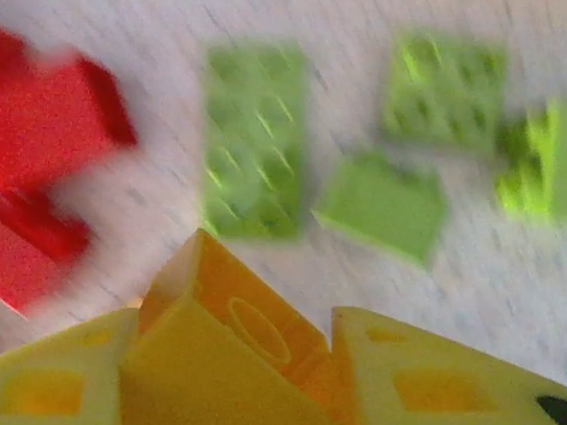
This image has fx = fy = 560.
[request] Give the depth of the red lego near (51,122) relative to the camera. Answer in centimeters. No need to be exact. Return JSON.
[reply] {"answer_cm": 16}
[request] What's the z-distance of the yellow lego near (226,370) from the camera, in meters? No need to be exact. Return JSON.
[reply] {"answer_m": 0.07}
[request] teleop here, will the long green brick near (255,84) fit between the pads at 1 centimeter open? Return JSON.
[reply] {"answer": false}
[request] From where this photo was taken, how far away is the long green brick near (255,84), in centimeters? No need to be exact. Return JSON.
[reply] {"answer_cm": 17}
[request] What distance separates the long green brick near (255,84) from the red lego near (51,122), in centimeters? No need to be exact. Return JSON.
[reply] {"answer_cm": 6}
